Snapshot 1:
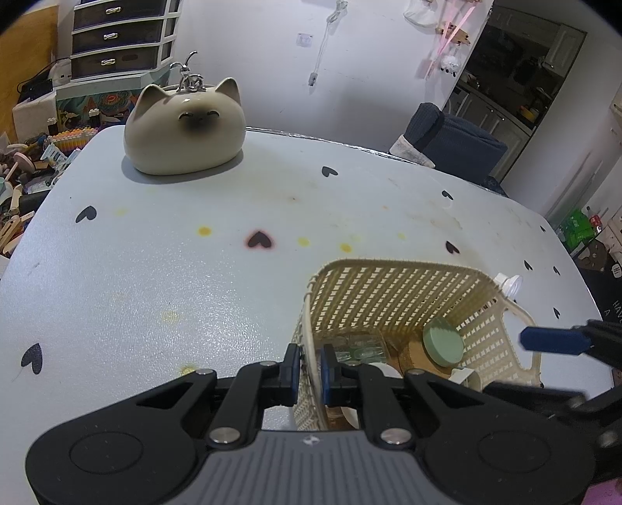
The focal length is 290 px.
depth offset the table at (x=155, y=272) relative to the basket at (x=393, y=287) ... 4.0 cm
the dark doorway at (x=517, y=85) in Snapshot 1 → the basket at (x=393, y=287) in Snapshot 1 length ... 286.4 cm
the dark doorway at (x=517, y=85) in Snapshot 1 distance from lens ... 160.0 cm
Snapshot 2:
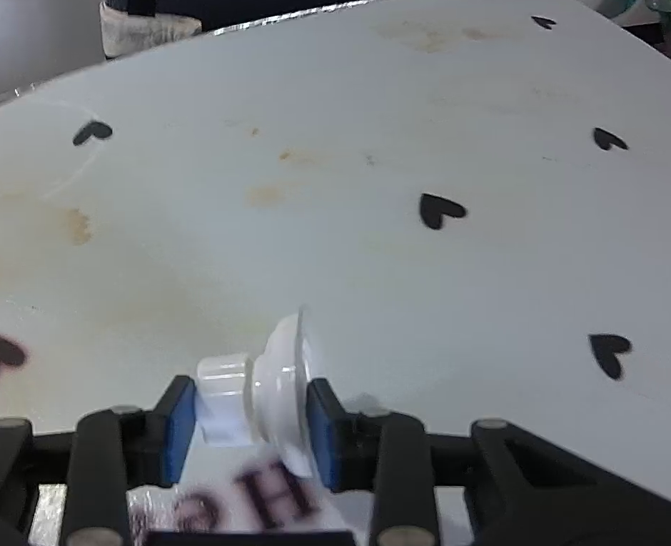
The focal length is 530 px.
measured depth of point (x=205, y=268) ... 25.0 cm
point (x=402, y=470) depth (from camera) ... 7.6 cm
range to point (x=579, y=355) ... 22.6 cm
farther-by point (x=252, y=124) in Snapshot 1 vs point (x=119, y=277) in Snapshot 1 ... 81.1 cm
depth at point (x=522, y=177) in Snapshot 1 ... 159.7 cm
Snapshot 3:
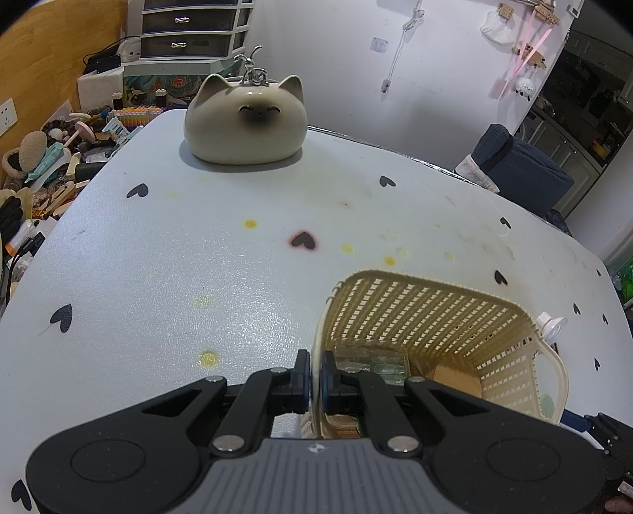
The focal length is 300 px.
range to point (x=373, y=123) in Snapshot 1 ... 109.6 cm
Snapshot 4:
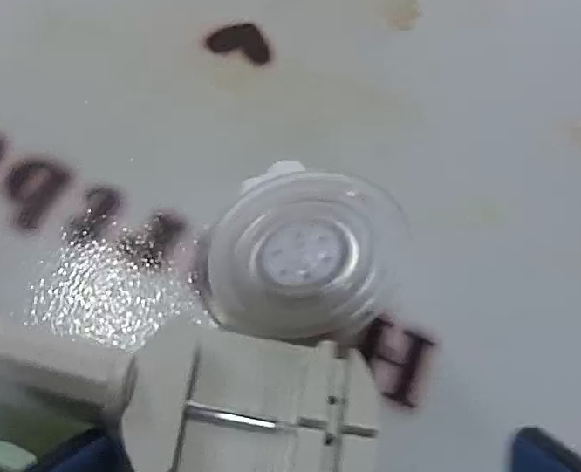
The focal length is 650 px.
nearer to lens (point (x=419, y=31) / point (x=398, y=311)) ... point (x=398, y=311)
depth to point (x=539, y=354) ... 20.3 cm
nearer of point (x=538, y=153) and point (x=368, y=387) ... point (x=368, y=387)
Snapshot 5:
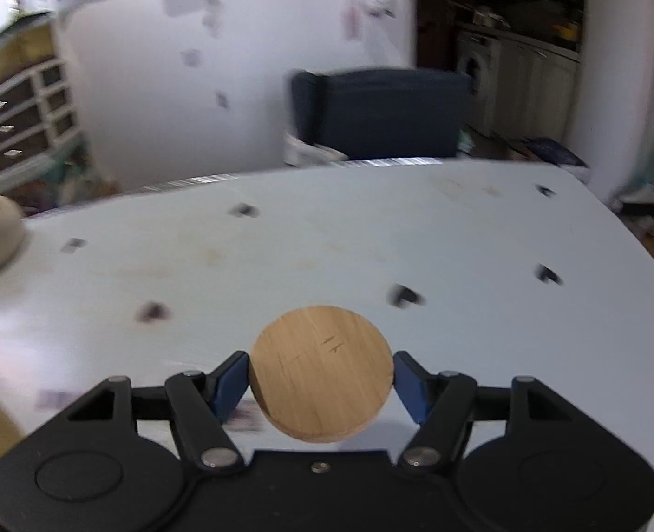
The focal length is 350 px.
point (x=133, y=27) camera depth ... 76.9 cm
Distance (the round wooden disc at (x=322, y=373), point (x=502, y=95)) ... 259.3 cm
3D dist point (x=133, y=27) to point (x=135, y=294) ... 99.4 cm
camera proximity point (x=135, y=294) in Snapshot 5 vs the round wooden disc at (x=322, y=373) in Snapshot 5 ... the round wooden disc at (x=322, y=373) in Snapshot 5
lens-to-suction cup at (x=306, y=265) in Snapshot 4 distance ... 17.8 cm
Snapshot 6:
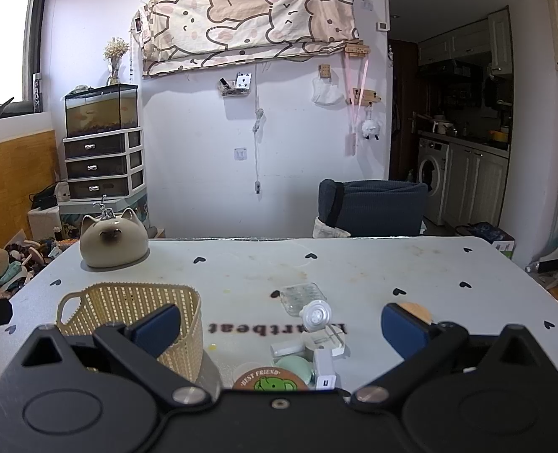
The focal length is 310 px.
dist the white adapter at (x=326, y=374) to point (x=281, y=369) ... 5.7 cm
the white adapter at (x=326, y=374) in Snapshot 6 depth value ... 34.9 cm
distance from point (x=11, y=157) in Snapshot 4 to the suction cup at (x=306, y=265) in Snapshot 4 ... 10.9 cm
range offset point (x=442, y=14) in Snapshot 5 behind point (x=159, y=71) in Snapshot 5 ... 145.3 cm
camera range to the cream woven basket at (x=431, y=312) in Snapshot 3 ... 21.1 cm
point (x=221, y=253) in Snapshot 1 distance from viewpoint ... 28.8 cm
